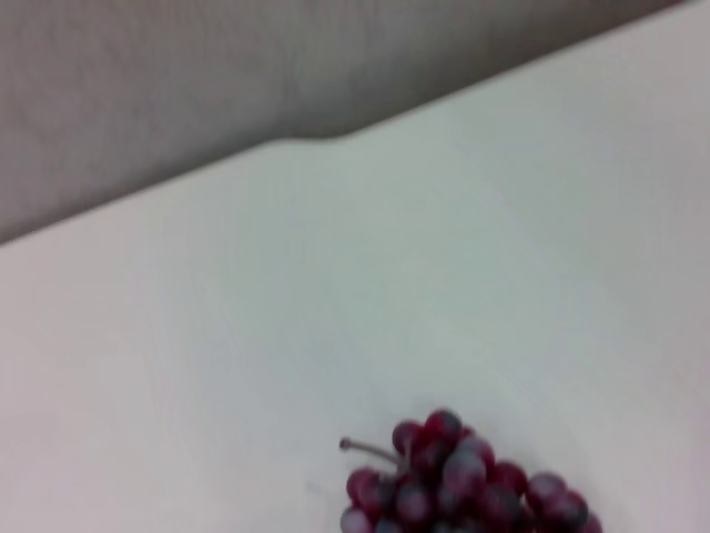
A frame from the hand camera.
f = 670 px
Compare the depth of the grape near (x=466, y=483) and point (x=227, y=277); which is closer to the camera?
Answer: the grape near (x=466, y=483)
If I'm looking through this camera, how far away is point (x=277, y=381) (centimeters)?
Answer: approximately 38.1 cm
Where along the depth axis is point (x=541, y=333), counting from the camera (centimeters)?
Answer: approximately 37.3 cm
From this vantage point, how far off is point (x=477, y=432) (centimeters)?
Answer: approximately 34.7 cm
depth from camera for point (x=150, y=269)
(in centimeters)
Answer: approximately 44.2 cm
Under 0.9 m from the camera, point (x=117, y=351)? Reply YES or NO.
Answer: YES
